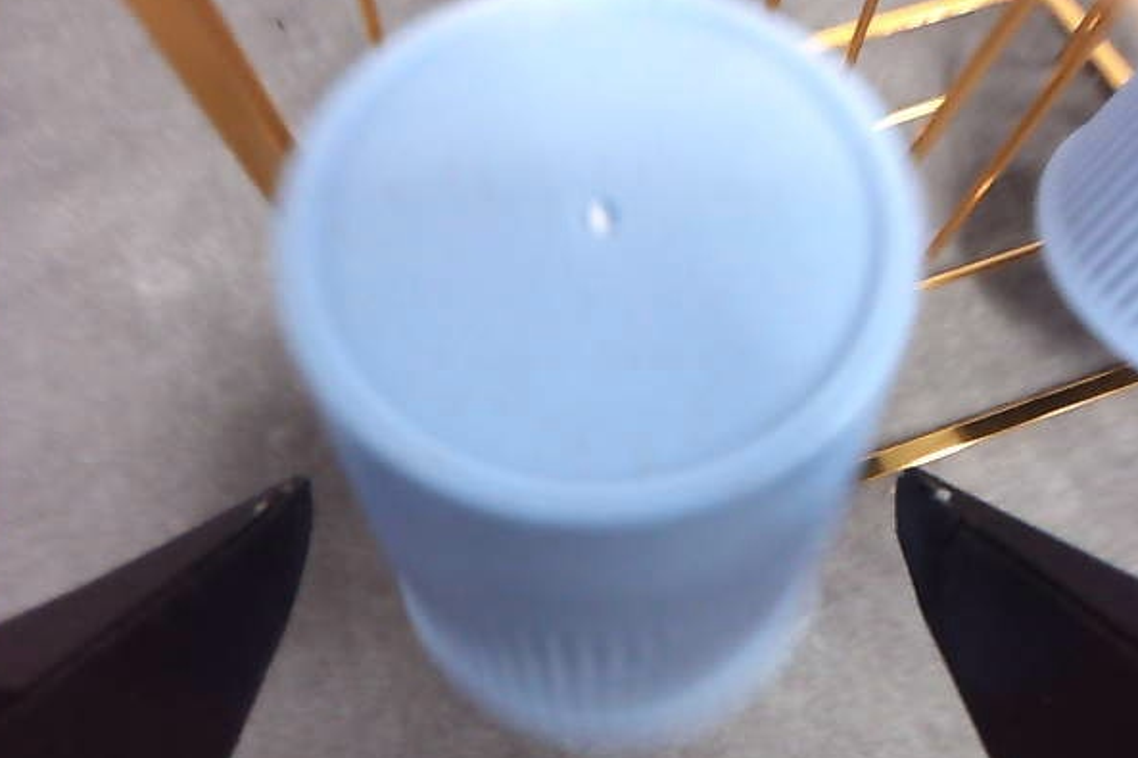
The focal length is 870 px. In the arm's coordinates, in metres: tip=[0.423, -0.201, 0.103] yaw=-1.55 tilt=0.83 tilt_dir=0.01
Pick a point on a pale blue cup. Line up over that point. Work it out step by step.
Pale blue cup: pixel (597, 236)
Going straight down, the gripper lands at: (604, 501)
Offset right in the image ≈ -0.001 m
Offset up in the image ≈ 0.009 m
Image right, in the arm's axes = (cos(yaw), sin(yaw)) = (cos(-1.55), sin(-1.55)) = (0.021, -1.000)
Image up, in the arm's axes = (-sin(yaw), cos(yaw)) = (1.000, 0.021)
Move = offset right · image right + offset up · image up = -0.001 · (0.021, -1.000) + 0.009 · (1.000, 0.021) = (0.009, 0.001) m
New position = tip + move = (0.423, -0.201) + (0.009, 0.001) = (0.432, -0.200) m
Distance to move = √(0.009² + 0.001²) = 0.009 m
Lined up before the move (within 0.02 m)? 0.009 < 0.02, so yes
